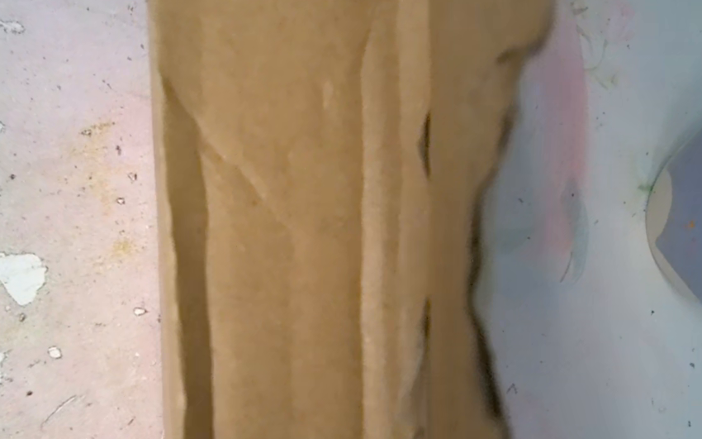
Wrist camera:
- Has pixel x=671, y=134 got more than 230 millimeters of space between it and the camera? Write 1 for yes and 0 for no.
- 1
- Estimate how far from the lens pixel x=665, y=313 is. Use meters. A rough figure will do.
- 0.36 meters
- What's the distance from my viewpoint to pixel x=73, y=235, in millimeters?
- 220 millimeters
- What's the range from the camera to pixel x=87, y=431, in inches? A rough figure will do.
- 8 inches
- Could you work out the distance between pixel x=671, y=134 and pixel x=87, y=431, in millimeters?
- 366 millimeters
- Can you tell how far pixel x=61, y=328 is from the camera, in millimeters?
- 213 millimeters
